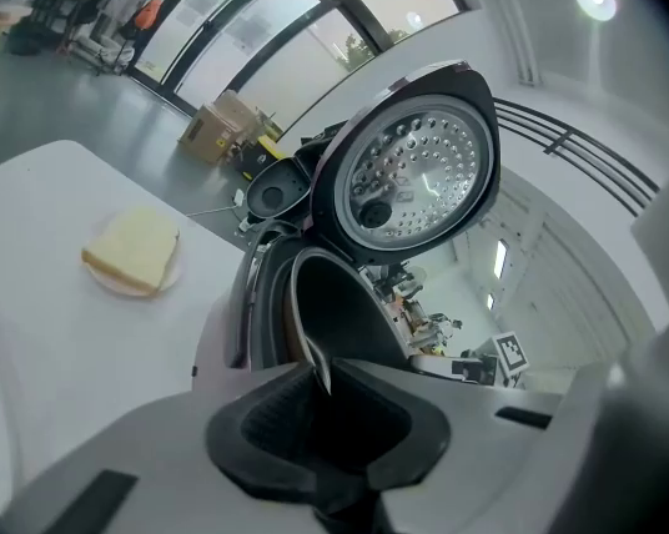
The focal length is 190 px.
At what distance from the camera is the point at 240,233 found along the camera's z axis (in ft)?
5.09

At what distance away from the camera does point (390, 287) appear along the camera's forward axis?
3982mm

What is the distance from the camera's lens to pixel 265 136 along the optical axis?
2111mm

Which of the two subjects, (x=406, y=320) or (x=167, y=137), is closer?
(x=167, y=137)

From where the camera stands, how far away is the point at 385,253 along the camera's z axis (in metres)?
0.31

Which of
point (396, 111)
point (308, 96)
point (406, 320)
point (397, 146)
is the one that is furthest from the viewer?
point (406, 320)

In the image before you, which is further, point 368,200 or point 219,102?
point 219,102

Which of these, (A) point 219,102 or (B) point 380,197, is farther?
(A) point 219,102

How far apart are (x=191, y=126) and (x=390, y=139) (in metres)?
2.29

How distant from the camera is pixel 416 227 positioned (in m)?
0.29

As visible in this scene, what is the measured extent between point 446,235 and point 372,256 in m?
0.14

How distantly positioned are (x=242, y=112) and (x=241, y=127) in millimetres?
229

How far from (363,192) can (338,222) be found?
4.9cm

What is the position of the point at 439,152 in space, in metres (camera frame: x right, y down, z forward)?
(0.136, -0.144, 0.204)

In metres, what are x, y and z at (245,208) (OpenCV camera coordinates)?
(-0.931, -0.614, 1.803)

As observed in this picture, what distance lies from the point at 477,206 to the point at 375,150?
20.0 cm

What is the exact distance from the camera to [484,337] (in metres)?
4.55

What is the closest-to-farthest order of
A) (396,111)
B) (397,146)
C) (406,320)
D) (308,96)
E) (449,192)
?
1. (396,111)
2. (397,146)
3. (449,192)
4. (308,96)
5. (406,320)

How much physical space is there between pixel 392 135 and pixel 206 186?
6.362 feet

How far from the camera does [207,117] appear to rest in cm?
134.5

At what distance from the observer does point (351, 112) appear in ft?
7.12

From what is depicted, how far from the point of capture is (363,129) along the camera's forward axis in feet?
0.51

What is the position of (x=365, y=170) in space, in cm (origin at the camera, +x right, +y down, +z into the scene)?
(3.6, -11.1, 20.3)
